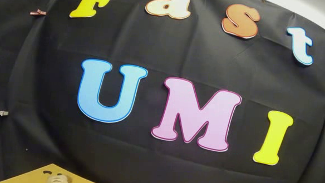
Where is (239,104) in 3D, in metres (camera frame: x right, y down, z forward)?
(0.352, 0.061, 0.784)

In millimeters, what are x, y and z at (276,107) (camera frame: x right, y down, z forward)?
(548, 66, 760)

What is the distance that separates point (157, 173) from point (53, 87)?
0.780 meters

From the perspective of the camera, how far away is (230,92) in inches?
31.41

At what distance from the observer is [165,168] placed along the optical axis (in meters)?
0.773

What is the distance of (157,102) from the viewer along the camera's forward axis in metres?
0.825

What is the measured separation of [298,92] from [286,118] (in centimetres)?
17.7

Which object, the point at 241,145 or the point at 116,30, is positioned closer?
the point at 241,145

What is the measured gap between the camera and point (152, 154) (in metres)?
0.790

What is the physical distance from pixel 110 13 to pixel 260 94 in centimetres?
94.1

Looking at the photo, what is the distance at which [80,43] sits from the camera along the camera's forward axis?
0.932m

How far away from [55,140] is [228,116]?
0.941 m

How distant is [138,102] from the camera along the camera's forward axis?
2.741ft

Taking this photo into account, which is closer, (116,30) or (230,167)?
(230,167)

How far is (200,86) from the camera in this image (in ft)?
2.682

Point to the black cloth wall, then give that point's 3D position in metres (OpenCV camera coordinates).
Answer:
[143, 157], at (-0.090, 0.349, 0.792)

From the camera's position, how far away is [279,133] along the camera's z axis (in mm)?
739
